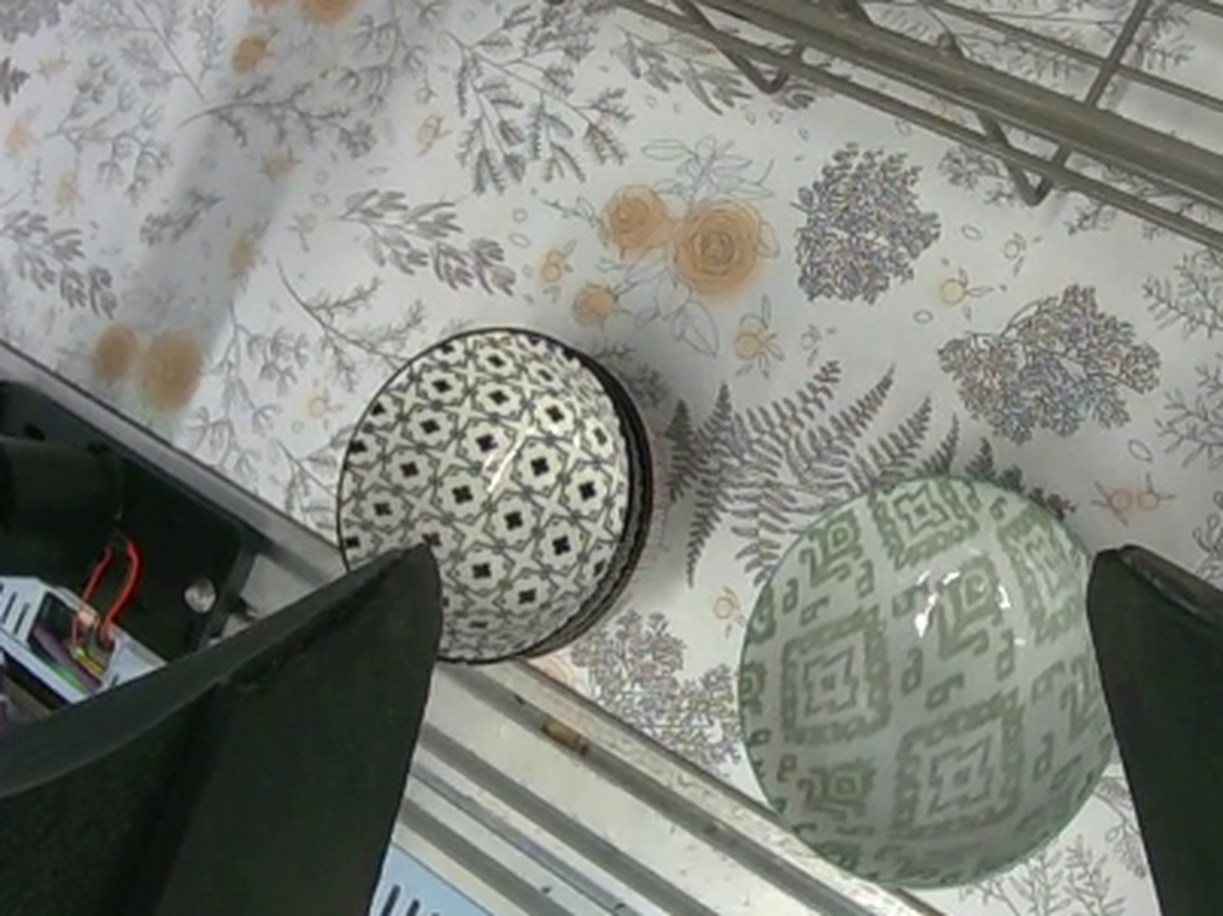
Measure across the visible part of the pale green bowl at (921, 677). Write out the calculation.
Actual size ~ 11.6 cm
Opposite edges: (890, 483), (949, 886)
Size in pixels = sqrt((949 - 890)**2 + (886 - 483)**2) = 407 px
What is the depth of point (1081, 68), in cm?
42.7
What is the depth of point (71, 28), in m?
0.643
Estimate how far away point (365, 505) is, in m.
0.416
